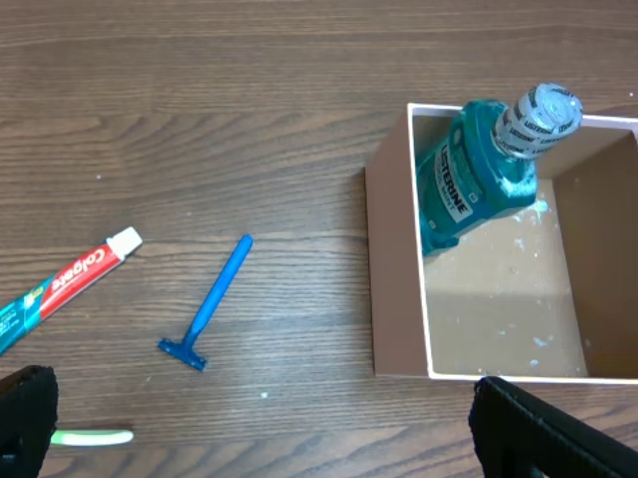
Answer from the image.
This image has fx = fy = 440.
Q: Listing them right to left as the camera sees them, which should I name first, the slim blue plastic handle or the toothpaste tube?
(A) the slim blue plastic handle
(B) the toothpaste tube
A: A
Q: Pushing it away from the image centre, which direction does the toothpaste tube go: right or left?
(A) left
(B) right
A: A
